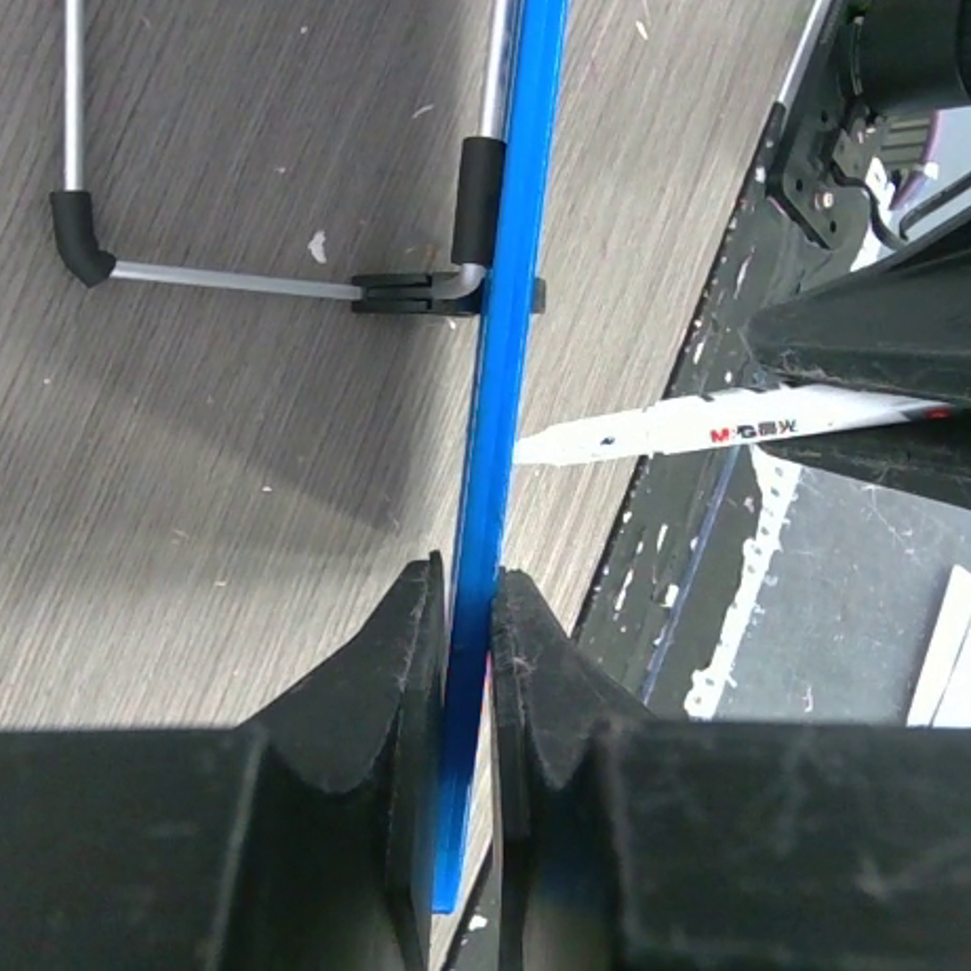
The arm's lateral step to align the jaws with the white marker at (727, 418) is 2 in right.
From the viewpoint of this photo, the white marker at (727, 418) is 6 in away.
